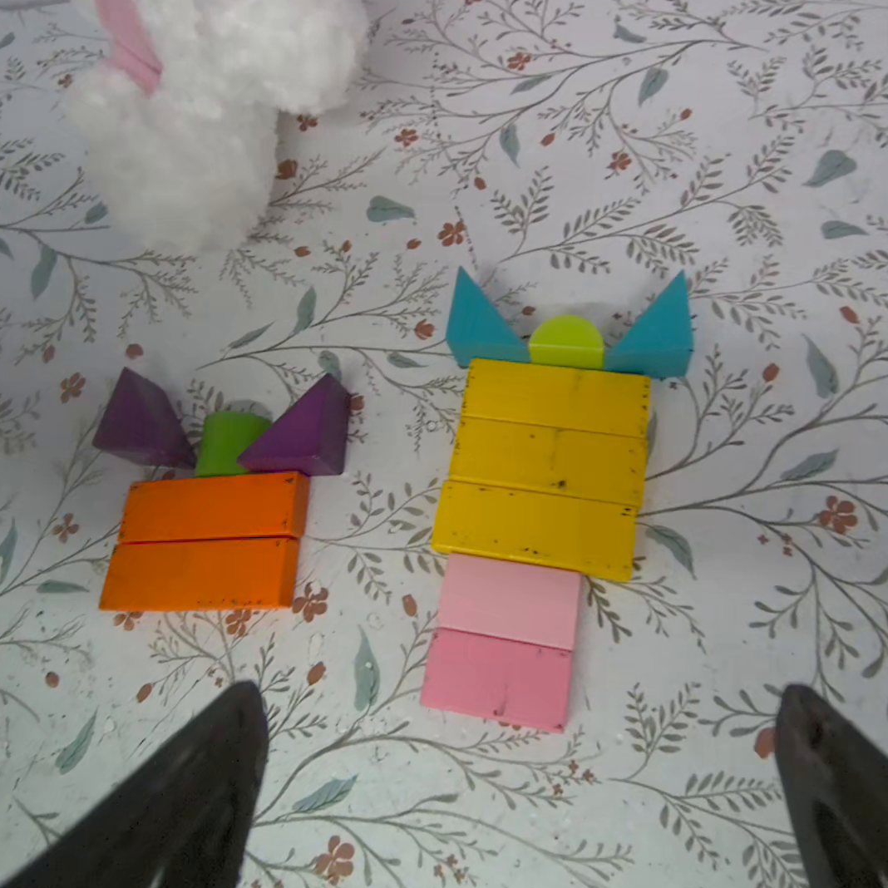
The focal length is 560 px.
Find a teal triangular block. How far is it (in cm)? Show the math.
Location: (653, 352)
Edge pixels: (639, 317), (688, 362)
Apparent size = sqrt((688 - 639)^2 + (362 - 317)^2) = 67 px
Physical size: about 3.0 cm
Distance = focal length * physical size / apparent size = 560 * 3.0 / 67 = 25.1 cm
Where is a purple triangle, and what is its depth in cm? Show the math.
Location: (304, 441)
Edge pixels: (281, 415), (338, 473)
Apparent size = sqrt((338 - 281)^2 + (473 - 415)^2) = 81 px
Physical size: about 3.7 cm
Distance = focal length * physical size / apparent size = 560 * 3.7 / 81 = 25.6 cm
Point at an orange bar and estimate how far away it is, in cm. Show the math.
Location: (226, 507)
Edge pixels: (125, 510), (307, 505)
Apparent size = sqrt((307 - 125)^2 + (510 - 505)^2) = 182 px
Physical size: about 9.3 cm
Distance = focal length * physical size / apparent size = 560 * 9.3 / 182 = 28.6 cm
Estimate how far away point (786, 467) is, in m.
0.26
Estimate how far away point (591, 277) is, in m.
0.31
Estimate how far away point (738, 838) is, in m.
0.21
